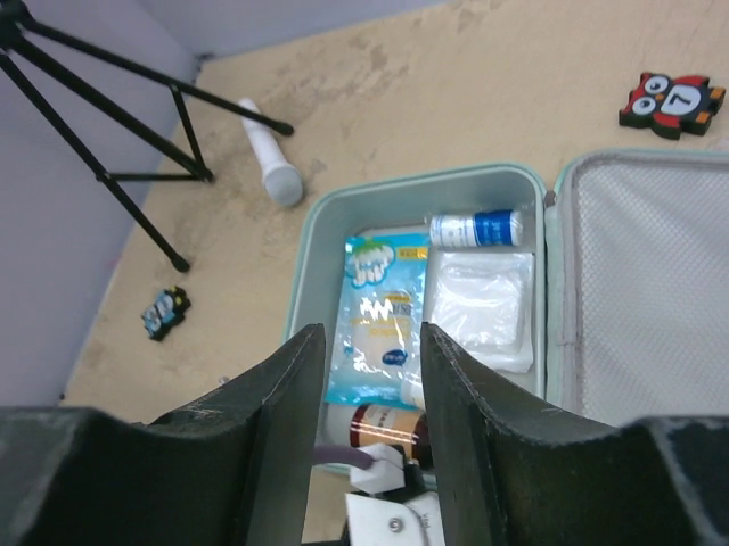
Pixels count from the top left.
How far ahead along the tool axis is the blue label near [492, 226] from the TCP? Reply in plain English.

Only counting the approach direction, the blue label near [492, 226] is forward of the fingertip plane by 20.8 cm.

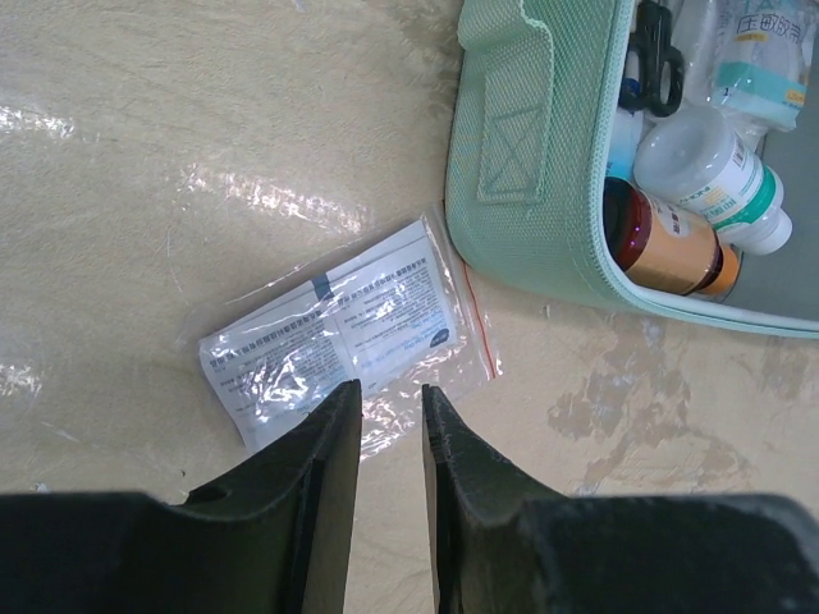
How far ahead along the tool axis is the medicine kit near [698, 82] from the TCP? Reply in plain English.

Only counting the approach direction, the medicine kit near [698, 82] is forward of the fingertip plane by 16.9 cm.

